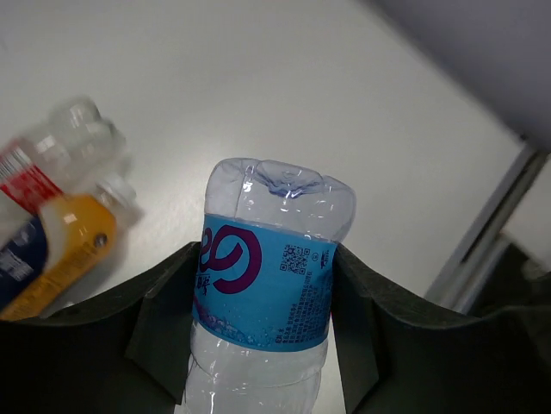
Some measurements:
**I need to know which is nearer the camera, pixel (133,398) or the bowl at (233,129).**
not found

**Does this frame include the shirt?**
no

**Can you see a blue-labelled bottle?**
yes

